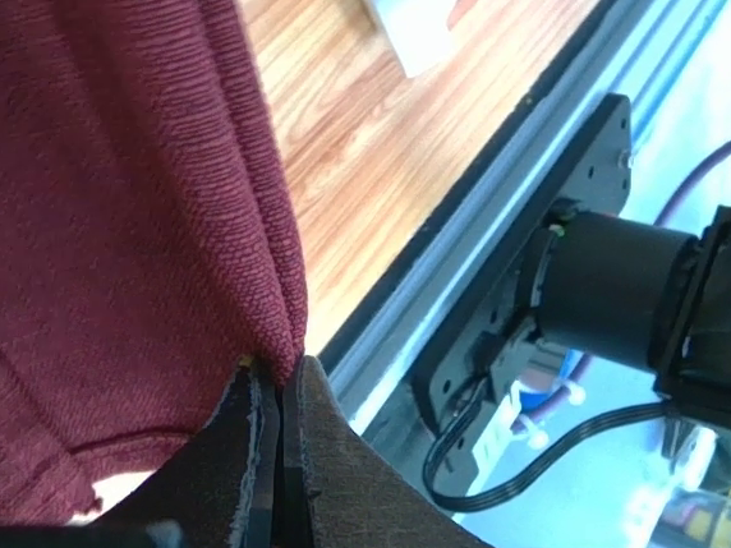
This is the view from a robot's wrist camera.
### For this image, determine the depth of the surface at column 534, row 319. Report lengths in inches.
15.0 in

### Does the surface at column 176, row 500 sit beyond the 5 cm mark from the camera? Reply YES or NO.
YES

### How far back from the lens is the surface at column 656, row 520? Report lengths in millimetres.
828 mm

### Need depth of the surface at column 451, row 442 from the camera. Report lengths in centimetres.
35.8 cm

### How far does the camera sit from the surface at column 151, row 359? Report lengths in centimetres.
16.9 cm

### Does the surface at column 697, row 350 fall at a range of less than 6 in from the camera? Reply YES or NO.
NO

